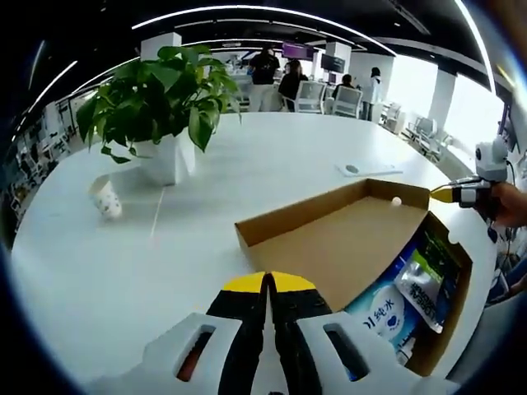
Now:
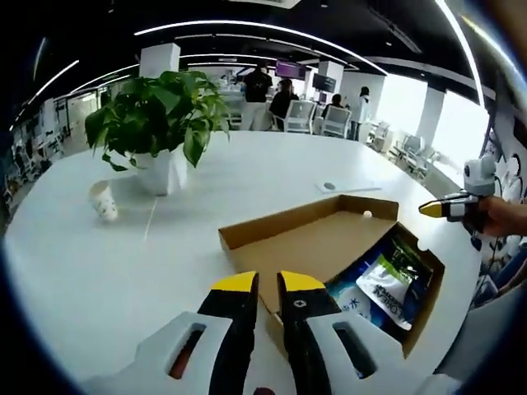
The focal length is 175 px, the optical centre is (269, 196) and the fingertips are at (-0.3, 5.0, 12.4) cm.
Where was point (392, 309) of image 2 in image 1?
[426, 311]
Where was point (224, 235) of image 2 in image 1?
[241, 230]
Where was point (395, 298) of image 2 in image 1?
[429, 298]
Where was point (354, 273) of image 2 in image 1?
[391, 271]
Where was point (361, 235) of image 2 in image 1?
[392, 226]
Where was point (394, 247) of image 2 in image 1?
[426, 240]
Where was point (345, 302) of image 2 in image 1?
[380, 304]
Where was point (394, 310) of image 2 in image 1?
[428, 312]
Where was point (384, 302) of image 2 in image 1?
[420, 303]
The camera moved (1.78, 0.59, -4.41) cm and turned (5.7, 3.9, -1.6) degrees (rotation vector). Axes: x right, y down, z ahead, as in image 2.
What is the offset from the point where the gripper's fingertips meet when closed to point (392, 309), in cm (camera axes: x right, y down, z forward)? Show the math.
Same point in image 1: (426, 311)
Lens distortion: too large to triangulate
Estimated depth ≈ 15.1 cm
Right of the camera ≈ 16.4 cm
Down from the camera ≈ 15.1 cm
From the fingertips = (right, down, depth) - fingertips = (16.4, 15.1, 15.1) - (-0.3, 5.0, 12.4) = (16.7, 10.1, 2.7) cm
Would the fingertips close on that exact spot? no
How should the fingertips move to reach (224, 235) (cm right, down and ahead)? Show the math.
Same point in image 1: (241, 230)
Lens distortion: too large to triangulate
Estimated depth ≈ 26.5 cm
Right of the camera ≈ -7.2 cm
Down from the camera ≈ 6.2 cm
From the fingertips = (right, down, depth) - fingertips = (-7.2, 6.2, 26.5) - (-0.3, 5.0, 12.4) = (-6.9, 1.2, 14.1) cm
Would the fingertips close on that exact spot? no
